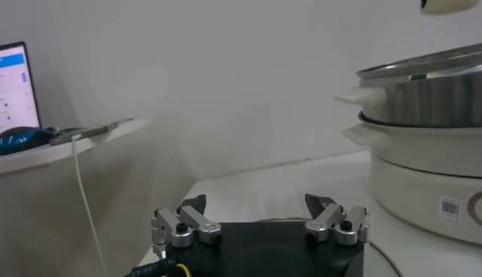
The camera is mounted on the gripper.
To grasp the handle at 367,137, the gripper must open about 2.6 cm.
